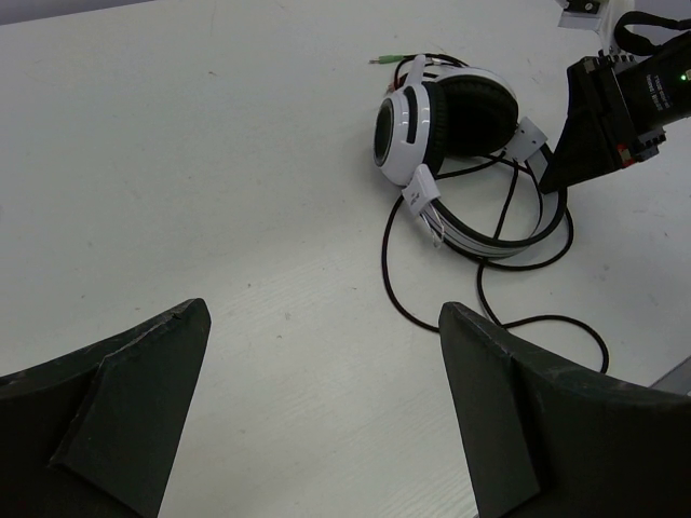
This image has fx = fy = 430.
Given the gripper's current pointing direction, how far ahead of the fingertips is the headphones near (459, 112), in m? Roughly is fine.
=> 0.29
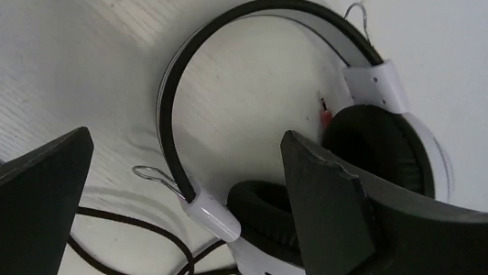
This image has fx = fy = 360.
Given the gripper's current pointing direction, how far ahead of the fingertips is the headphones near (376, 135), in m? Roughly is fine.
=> 0.04
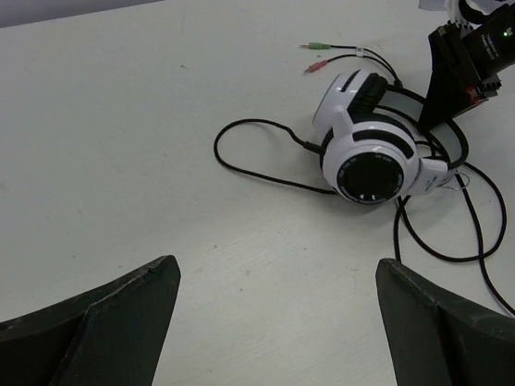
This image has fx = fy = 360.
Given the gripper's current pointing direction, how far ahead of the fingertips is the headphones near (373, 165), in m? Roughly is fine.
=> 0.19
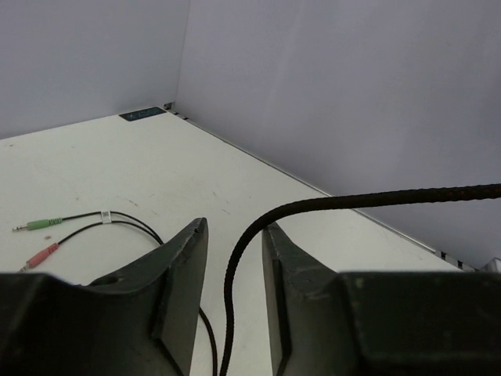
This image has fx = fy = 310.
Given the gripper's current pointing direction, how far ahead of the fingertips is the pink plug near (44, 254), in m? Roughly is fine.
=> 0.07
